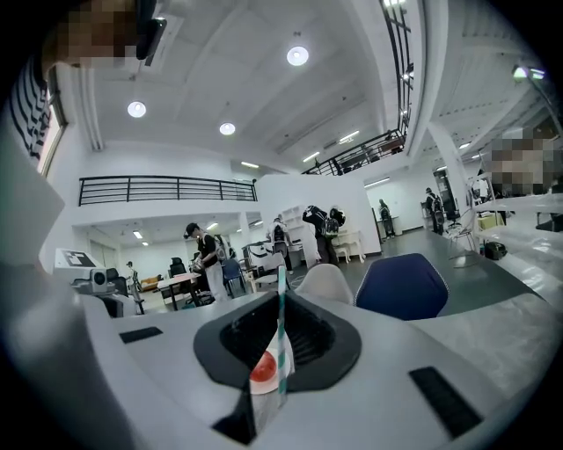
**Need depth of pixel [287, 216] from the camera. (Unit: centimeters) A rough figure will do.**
452

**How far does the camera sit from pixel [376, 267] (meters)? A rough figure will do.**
0.58

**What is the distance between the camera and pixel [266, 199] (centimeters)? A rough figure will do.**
520

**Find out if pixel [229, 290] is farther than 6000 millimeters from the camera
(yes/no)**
no

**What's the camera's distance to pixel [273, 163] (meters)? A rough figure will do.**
7.07

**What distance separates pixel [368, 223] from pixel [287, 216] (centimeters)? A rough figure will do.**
252

